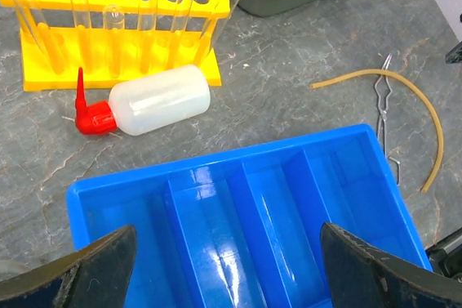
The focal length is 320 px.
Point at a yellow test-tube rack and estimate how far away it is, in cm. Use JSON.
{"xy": [115, 53], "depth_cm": 35.3}
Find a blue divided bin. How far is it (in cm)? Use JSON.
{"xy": [228, 294], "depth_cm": 36.3}
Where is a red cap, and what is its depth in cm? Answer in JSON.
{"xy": [95, 118], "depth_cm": 33.2}
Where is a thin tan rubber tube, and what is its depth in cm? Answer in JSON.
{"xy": [363, 72], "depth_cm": 53.2}
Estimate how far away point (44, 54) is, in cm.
33.5
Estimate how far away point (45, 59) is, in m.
0.360
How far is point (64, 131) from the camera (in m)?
0.359
